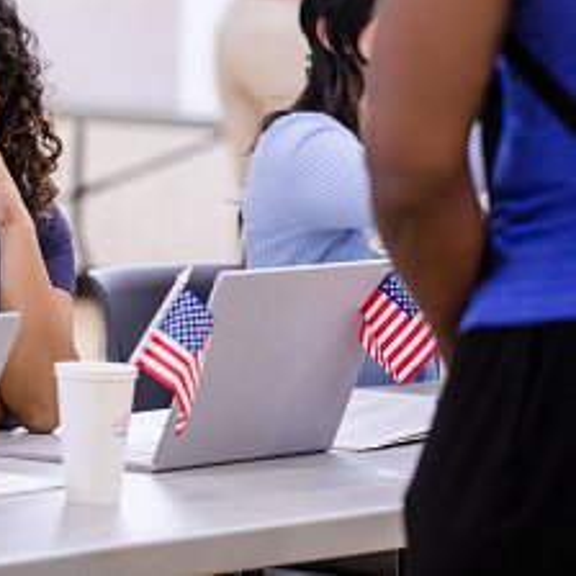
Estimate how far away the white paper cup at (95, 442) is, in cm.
383.1
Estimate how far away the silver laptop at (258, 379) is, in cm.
423.7
